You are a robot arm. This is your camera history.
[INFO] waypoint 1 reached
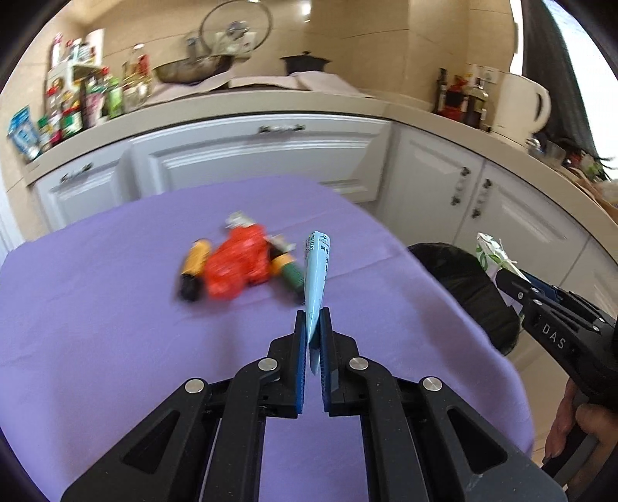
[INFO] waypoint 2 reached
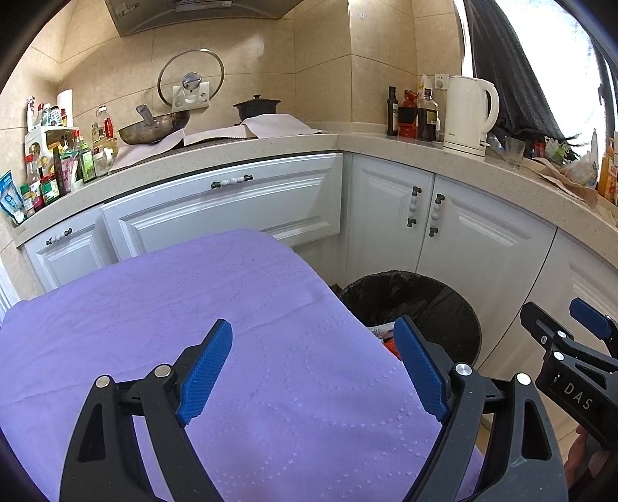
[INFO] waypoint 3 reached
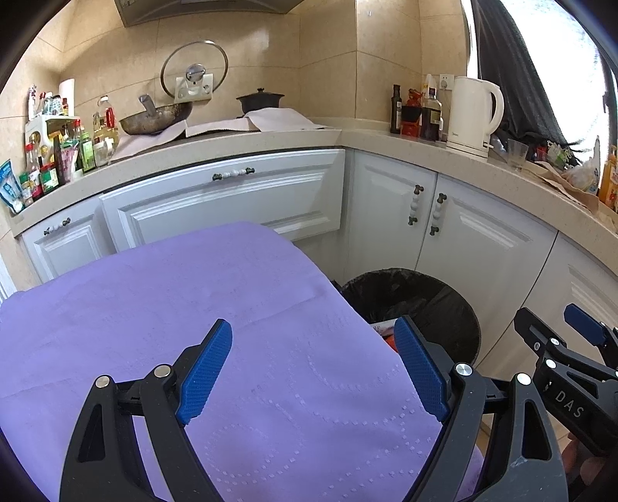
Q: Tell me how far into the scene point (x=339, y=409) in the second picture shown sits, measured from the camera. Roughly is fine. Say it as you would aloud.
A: eighteen centimetres
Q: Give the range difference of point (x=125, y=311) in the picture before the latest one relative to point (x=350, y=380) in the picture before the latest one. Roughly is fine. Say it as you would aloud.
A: seven centimetres
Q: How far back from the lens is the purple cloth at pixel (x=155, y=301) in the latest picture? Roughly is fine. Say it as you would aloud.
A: twenty-eight centimetres
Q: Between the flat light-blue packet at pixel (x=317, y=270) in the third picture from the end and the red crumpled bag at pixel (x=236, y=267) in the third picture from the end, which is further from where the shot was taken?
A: the red crumpled bag
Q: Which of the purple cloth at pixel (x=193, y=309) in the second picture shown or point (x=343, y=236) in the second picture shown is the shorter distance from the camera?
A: the purple cloth at pixel (x=193, y=309) in the second picture shown
